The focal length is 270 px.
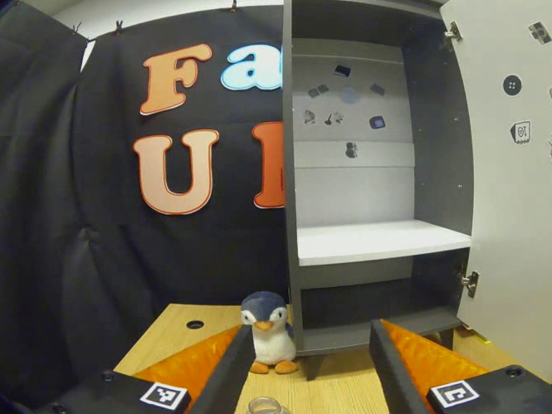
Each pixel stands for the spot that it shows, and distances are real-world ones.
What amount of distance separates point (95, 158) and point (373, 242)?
989mm

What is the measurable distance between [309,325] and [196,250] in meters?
0.516

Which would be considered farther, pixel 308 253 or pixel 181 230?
pixel 181 230

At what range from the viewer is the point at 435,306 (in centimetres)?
48.6

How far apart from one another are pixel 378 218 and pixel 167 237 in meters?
0.694

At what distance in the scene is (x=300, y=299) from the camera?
40.8 cm

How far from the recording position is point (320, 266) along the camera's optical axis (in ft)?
2.204

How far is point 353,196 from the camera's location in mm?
674

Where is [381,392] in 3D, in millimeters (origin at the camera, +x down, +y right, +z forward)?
(436, 199, 383)

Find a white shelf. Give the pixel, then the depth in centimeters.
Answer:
[381,241], 47.2 centimeters

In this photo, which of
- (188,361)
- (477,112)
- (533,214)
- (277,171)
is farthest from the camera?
(277,171)

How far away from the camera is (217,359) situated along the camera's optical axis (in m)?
0.104

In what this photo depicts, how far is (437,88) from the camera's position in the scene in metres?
0.487

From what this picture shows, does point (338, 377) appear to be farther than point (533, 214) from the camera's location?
Yes

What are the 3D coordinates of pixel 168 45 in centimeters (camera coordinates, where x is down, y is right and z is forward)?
(-73.7, -46.6, 82.4)

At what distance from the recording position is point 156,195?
85.5cm

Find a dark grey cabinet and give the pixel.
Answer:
(435, 155)

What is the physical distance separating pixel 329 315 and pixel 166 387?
0.527 meters

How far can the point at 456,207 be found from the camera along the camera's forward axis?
47.7 centimetres
